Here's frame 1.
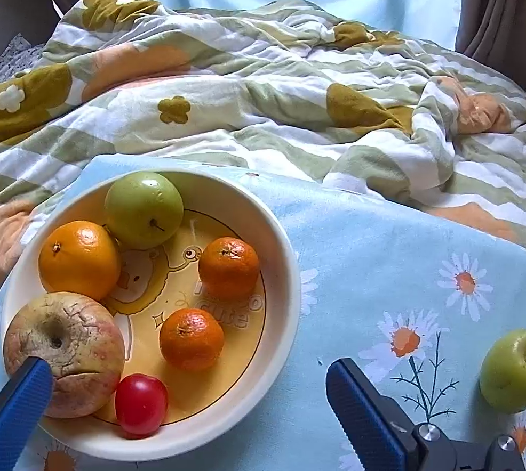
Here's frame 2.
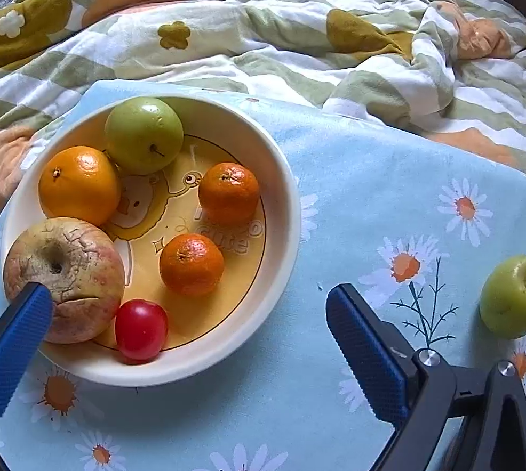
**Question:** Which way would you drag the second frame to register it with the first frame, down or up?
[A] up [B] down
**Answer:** [B]

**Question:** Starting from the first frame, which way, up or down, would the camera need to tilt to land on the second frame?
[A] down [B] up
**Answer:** [A]

